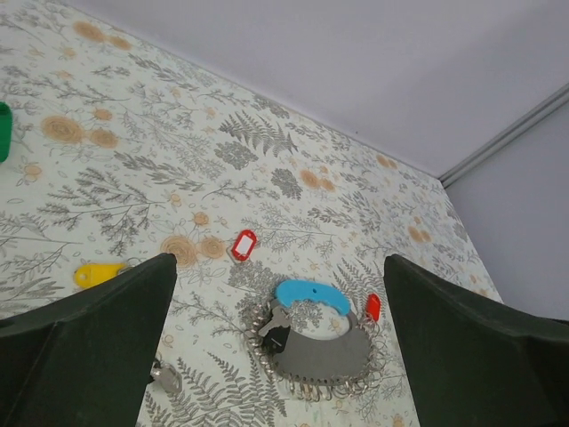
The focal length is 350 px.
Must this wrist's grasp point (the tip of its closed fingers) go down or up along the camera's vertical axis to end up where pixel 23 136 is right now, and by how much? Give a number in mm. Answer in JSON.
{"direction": "up", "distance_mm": 99}

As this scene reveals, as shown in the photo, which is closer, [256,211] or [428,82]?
[256,211]

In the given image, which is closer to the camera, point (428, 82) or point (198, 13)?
point (198, 13)

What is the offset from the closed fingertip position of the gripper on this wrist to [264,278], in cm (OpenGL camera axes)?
(-2.3, -5.4, -26.2)

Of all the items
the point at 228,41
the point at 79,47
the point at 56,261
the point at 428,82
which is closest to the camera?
the point at 56,261

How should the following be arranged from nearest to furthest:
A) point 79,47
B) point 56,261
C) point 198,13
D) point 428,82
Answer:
point 56,261 → point 79,47 → point 198,13 → point 428,82

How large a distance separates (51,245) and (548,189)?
0.942 meters

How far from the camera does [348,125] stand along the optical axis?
2.563 ft

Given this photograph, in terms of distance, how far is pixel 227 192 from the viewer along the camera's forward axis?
0.456m

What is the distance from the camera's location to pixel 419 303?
0.371 feet

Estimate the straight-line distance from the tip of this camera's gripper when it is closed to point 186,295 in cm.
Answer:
22.4

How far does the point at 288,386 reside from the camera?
351 mm

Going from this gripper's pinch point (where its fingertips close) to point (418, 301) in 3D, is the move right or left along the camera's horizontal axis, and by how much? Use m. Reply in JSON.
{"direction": "right", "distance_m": 0.047}

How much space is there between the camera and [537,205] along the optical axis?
79.4cm

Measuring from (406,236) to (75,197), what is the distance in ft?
1.823

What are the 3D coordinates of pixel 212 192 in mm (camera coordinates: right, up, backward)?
(-94, 32, -442)

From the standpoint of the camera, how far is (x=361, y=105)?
74.0cm

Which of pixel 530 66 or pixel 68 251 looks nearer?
pixel 68 251

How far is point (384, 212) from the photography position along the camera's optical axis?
0.671 meters

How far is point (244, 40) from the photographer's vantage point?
0.587 meters

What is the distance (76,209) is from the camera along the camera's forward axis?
1.073ft

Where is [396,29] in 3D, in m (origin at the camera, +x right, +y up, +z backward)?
(0.197, 0.336, -0.612)

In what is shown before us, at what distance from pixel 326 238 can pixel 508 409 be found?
0.454 meters

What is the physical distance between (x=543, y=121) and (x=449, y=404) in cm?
97.0

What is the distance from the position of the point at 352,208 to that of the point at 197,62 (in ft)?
1.213

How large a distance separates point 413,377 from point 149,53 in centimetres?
57.4

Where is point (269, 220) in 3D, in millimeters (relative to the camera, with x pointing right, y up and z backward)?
(-23, -3, -473)
